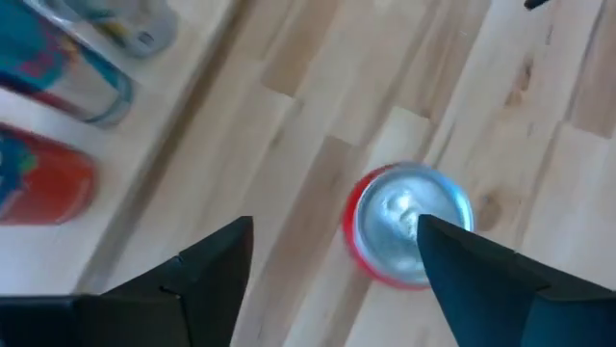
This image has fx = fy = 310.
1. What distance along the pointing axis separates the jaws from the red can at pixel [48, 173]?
About 9.2 cm.
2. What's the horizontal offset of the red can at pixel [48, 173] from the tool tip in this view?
18.0 cm to the left.
